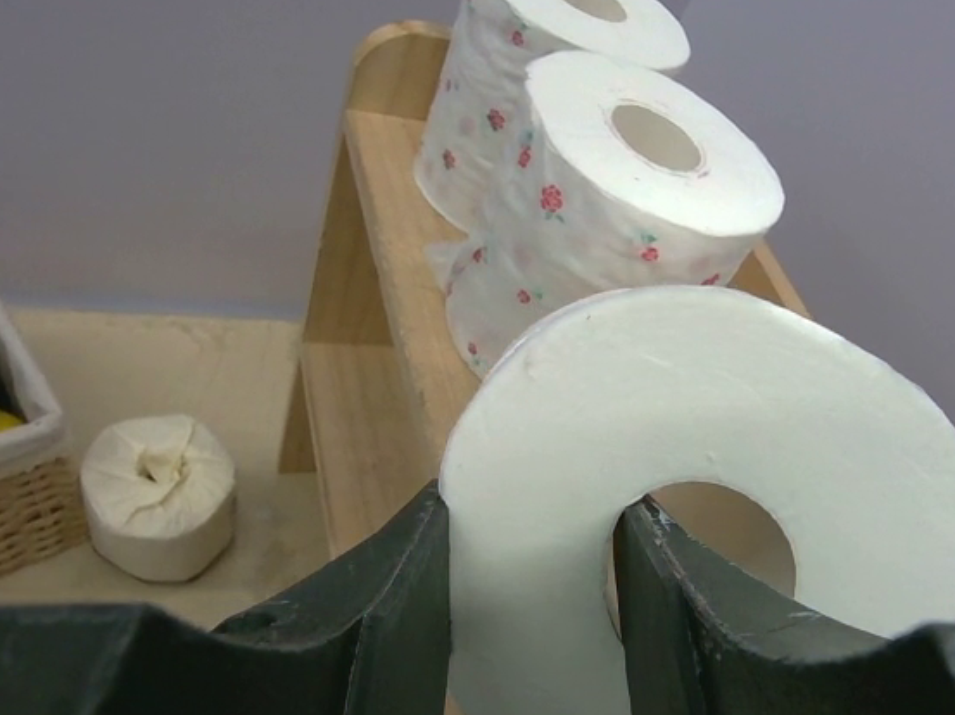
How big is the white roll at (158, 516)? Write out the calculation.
True span ≈ 14.2 cm
Edges: (158, 417), (158, 581)
Apparent span = 581 − 417 = 164 px
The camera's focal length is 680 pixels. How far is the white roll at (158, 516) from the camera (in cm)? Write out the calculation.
Distance from the camera = focal length × true span ÷ apparent span = 680 × 14.2 ÷ 164 = 58.9 cm
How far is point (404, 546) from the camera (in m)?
0.100
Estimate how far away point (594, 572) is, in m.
0.127
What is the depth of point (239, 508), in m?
0.666
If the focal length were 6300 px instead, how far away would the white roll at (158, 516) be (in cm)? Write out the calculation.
Distance from the camera = focal length × true span ÷ apparent span = 6300 × 14.2 ÷ 164 = 545.5 cm
